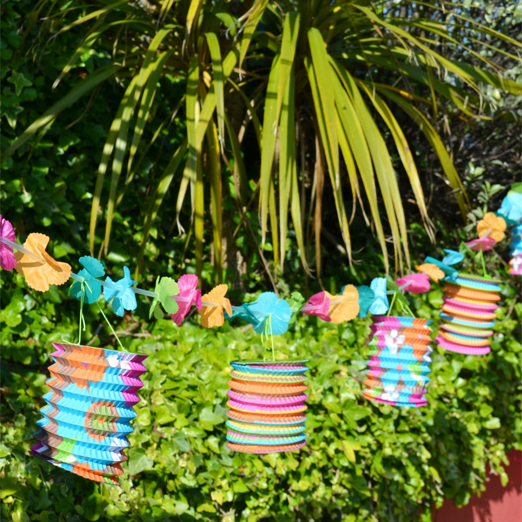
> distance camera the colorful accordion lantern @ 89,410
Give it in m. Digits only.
1.24
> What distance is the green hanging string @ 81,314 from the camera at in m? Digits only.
1.25
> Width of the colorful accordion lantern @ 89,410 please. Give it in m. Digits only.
0.14
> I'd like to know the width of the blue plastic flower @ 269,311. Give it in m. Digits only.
0.09
